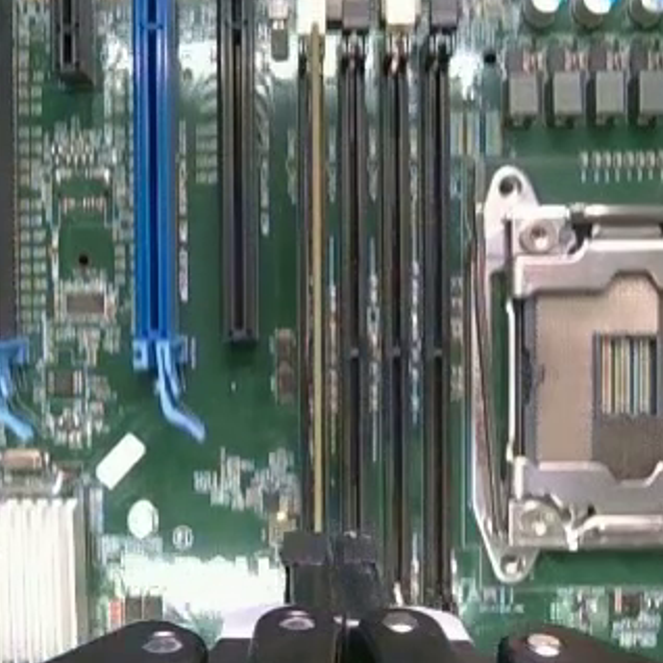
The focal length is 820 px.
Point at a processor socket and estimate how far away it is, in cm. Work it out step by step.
Position in the image: (630, 338)
Endpoints: (629, 207), (629, 549)
Span in pixels = 549 - 207 = 342 px
Physical span ≈ 8.3 cm
Depth = focal length * physical span / span in pixels = 820 * 8.3 / 342 = 19.9 cm
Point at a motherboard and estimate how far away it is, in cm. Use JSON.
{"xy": [328, 144], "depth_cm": 20.3}
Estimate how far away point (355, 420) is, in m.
0.203
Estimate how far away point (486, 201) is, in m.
0.202
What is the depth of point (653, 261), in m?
0.198
